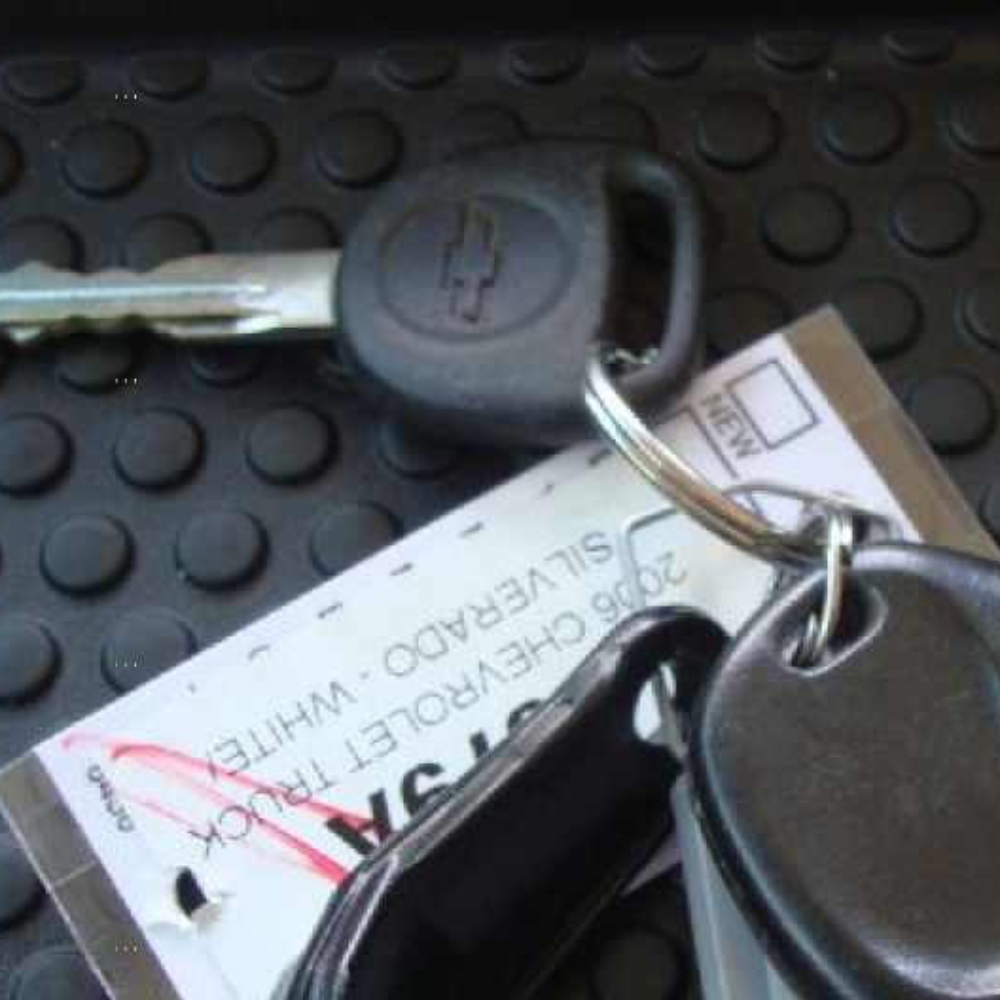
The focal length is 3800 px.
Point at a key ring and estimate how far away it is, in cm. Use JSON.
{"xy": [728, 506], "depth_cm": 34.1}
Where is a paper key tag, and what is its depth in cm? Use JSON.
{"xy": [400, 699], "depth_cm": 35.6}
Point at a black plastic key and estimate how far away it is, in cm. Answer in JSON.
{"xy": [415, 288], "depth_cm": 36.1}
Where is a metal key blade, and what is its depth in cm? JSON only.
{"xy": [125, 300], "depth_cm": 36.7}
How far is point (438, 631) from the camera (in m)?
0.36
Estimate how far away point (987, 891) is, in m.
0.32
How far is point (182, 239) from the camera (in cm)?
37.7
